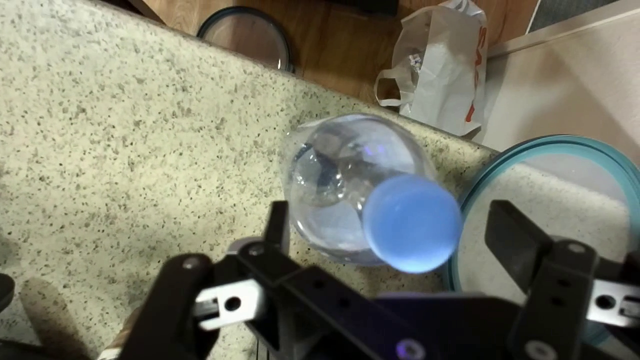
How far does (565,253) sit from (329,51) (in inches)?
44.66

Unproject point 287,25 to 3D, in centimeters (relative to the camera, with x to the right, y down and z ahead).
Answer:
(-10.7, -47.8, 113.2)

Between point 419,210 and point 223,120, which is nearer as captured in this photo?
point 419,210

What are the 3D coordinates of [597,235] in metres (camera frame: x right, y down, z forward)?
(0.319, 0.063, 0.426)

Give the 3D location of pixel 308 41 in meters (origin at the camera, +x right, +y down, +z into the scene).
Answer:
(-0.043, -0.437, 1.149)

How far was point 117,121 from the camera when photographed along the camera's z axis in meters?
0.332

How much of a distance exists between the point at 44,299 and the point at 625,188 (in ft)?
2.007

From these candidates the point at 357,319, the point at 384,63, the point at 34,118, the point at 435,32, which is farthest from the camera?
the point at 384,63

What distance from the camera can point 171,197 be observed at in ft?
1.141

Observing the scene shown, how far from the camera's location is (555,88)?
80.4 centimetres

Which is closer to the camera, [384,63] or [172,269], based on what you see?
[172,269]

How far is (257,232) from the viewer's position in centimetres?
36.5

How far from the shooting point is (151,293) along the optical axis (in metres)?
0.095

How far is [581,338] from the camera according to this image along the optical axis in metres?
0.074

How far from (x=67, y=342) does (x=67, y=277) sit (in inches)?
2.52

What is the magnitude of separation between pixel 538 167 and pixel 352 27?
2.976 ft

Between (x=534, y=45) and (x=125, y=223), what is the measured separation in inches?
39.06

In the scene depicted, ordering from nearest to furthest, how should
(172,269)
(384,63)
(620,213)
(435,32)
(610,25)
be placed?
(172,269) < (620,213) < (610,25) < (435,32) < (384,63)

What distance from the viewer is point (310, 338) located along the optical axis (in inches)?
4.07

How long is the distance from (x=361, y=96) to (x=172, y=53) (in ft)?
2.999

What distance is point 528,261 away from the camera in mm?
130

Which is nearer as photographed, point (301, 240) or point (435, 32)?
point (301, 240)

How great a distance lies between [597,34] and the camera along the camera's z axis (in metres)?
0.736
